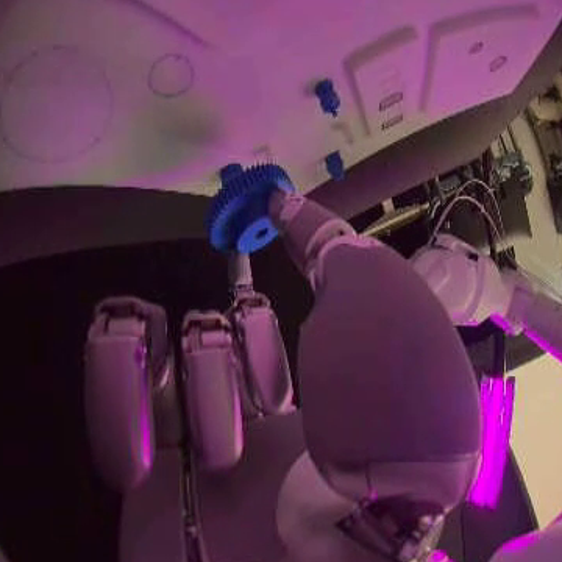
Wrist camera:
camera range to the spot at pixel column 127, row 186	152 mm
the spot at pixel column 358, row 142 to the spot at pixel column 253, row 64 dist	169 mm
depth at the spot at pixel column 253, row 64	97 mm
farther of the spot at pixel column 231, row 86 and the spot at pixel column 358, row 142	the spot at pixel column 358, row 142
